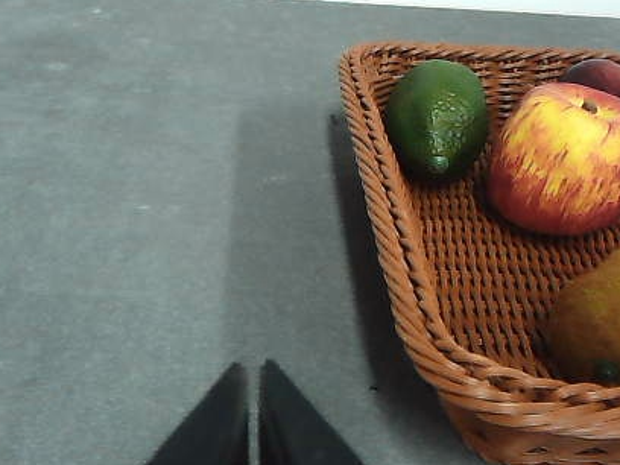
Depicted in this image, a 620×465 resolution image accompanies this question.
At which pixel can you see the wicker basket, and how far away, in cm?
(426, 292), 23.4 cm

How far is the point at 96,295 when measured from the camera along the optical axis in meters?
0.302

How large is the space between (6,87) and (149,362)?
28.5 cm

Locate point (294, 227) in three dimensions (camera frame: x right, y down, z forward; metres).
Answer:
(-0.008, -0.003, 0.364)

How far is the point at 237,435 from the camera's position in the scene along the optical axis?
98mm

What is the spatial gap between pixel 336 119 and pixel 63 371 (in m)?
0.275

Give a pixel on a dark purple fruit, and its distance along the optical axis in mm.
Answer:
(608, 79), 379 mm

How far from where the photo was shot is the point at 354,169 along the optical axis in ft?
1.378

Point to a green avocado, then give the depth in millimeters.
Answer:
(436, 117), 363 millimeters

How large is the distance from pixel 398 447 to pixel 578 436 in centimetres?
7.1

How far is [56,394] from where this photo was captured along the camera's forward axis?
10.03 inches

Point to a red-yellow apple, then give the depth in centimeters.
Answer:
(570,155), 32.1 centimeters

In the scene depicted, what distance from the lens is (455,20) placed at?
26.88 inches

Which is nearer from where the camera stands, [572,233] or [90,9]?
[572,233]

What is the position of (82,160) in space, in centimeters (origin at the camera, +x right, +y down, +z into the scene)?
(-13.3, -4.2, 39.5)

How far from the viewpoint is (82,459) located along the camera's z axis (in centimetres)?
23.4

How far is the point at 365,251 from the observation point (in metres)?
0.352

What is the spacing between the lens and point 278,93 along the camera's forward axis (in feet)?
1.646

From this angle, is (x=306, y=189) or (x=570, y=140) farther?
(x=306, y=189)

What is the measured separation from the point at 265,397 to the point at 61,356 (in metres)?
0.190

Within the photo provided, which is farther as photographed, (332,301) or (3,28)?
(3,28)
